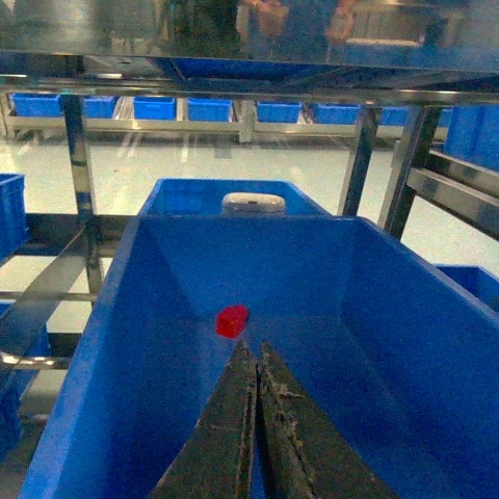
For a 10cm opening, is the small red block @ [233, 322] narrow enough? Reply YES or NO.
YES.
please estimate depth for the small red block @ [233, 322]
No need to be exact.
About 62cm.
